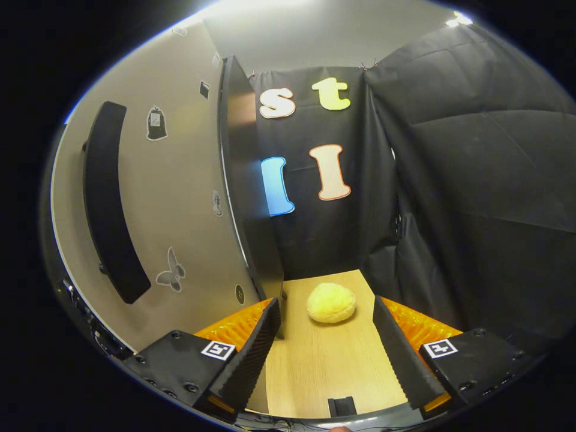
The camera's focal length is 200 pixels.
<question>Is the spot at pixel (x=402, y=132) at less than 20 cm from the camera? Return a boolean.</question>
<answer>false</answer>
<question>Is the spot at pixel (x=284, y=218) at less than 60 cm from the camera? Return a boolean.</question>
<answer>true</answer>
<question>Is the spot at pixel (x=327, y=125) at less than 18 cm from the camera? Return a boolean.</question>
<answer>false</answer>
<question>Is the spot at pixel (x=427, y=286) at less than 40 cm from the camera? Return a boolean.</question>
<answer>true</answer>
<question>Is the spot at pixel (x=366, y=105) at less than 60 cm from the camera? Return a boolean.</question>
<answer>true</answer>
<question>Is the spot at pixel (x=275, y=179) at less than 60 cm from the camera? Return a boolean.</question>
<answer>true</answer>
